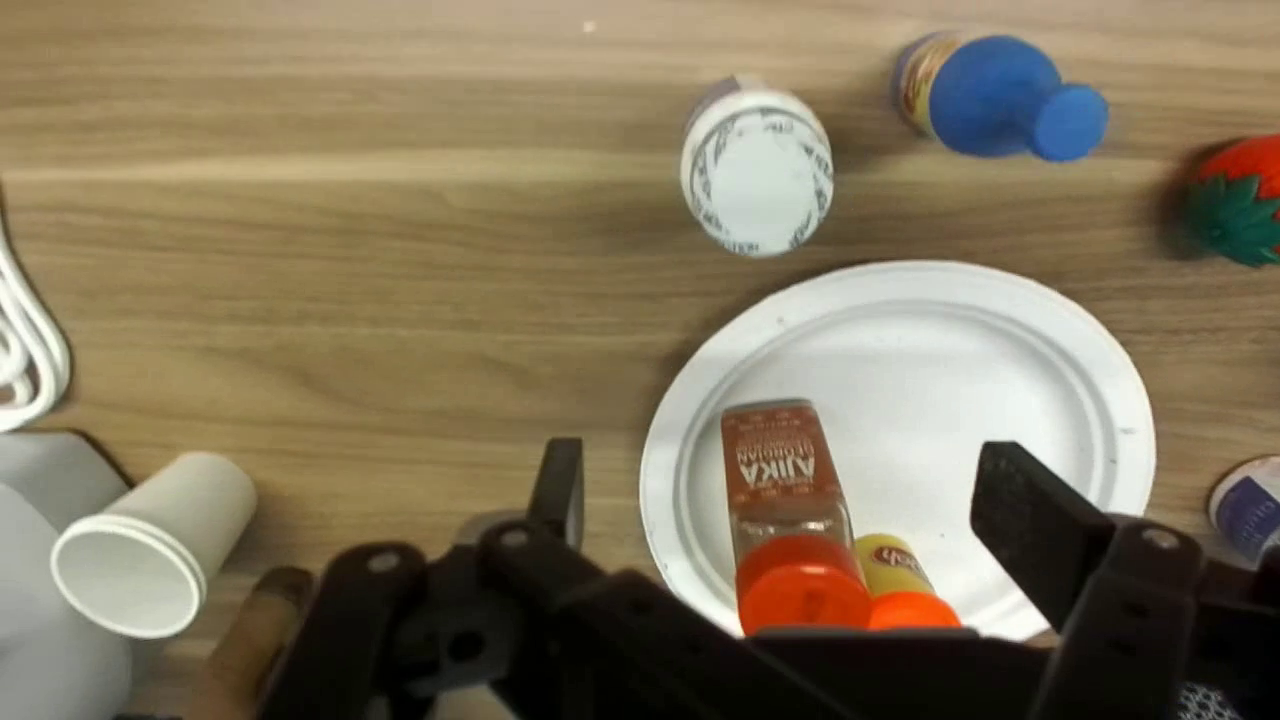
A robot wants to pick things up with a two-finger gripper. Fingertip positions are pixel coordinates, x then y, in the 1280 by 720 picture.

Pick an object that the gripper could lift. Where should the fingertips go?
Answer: [[662, 199], [853, 115]]

